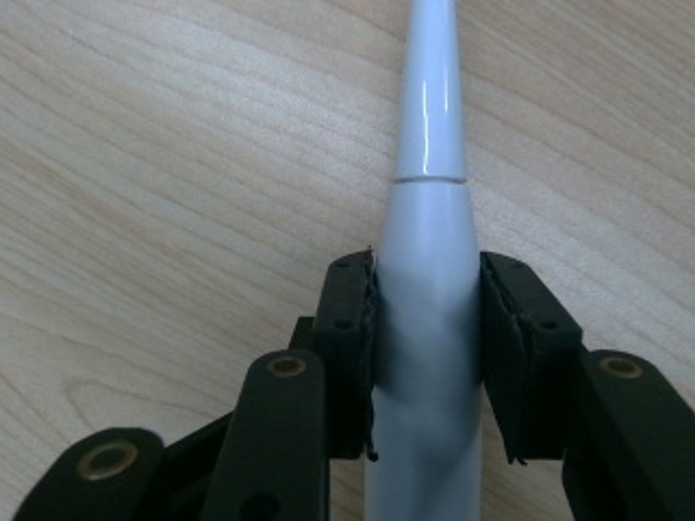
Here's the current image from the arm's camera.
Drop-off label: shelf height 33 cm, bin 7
Checking: how far is the white electric toothbrush located at (424,270) from my camera right now in cm? A rough figure will do. Leave out the unit. Answer: 9
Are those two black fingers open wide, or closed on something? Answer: Closed on something
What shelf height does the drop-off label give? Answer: 33 cm
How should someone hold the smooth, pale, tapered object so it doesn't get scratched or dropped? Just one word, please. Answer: Gently
How far from the white electric toothbrush located at (424,270) is the spot at (296,485) in cm? A rough figure will do. Leave out the unit. Answer: 5
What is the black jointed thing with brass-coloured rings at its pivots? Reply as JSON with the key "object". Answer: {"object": "gripper"}
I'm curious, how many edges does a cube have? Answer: Twelve edges
